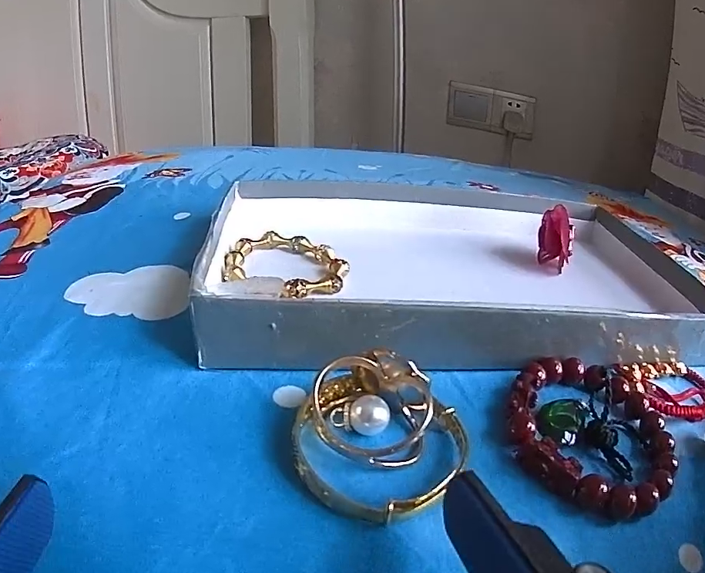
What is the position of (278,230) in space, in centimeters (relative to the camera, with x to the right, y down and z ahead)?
(-4.7, -3.6, 30.2)

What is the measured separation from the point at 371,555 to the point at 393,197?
0.26 m

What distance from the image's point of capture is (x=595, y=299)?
26.9 centimetres

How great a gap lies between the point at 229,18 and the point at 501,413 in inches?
35.68

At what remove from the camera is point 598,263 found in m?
0.32

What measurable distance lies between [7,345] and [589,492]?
24.9 centimetres

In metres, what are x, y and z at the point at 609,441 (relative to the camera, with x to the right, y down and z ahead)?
(0.099, 0.052, 0.153)

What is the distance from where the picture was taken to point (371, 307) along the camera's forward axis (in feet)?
0.57

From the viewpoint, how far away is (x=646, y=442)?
160mm

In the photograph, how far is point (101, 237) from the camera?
30.2 centimetres

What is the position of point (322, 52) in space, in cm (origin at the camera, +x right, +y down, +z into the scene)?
(-3.8, -46.6, 87.1)

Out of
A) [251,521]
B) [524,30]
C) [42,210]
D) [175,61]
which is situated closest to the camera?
[251,521]

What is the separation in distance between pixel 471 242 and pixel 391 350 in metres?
0.16

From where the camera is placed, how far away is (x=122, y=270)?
0.838 feet

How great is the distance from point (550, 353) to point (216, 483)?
148mm

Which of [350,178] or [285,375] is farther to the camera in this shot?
[350,178]

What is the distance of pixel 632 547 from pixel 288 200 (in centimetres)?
28.4

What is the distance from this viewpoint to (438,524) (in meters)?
0.13

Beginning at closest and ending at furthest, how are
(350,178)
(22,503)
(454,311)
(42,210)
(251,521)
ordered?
1. (22,503)
2. (251,521)
3. (454,311)
4. (42,210)
5. (350,178)

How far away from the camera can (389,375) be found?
15.8 centimetres

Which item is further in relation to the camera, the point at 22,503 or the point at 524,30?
the point at 524,30

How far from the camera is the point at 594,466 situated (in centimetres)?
15.1

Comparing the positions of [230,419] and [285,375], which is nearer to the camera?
[230,419]
